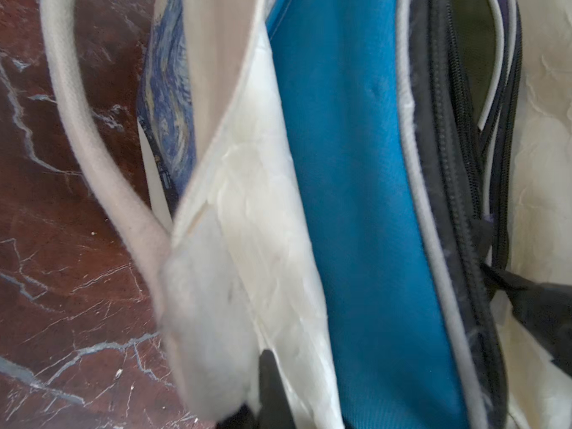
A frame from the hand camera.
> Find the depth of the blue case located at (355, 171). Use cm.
About 9.0 centimeters.
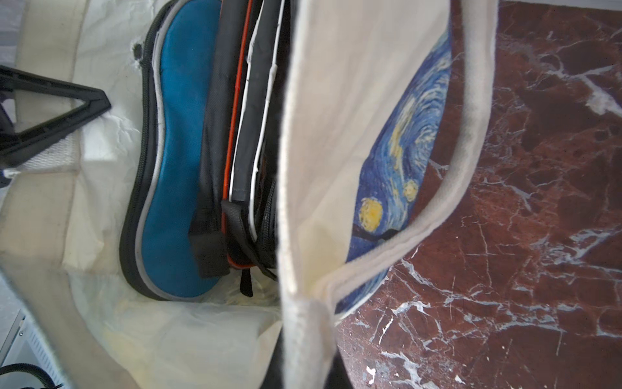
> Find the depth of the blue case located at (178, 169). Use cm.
About 16.3 centimeters.
